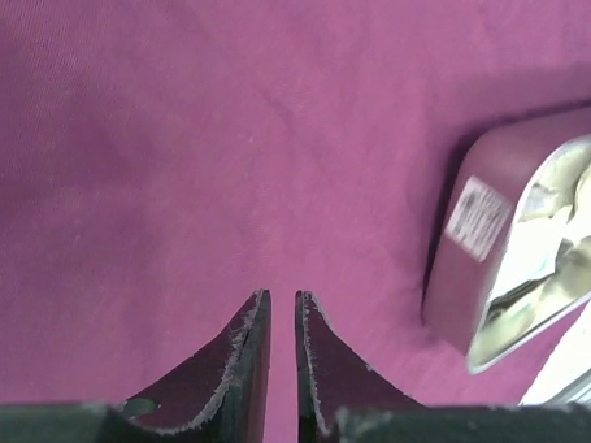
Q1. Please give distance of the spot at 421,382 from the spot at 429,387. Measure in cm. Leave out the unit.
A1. 1.7

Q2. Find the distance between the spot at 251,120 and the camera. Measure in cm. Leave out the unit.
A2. 20.0

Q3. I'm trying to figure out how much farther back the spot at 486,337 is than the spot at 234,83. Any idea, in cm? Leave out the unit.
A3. 16.0

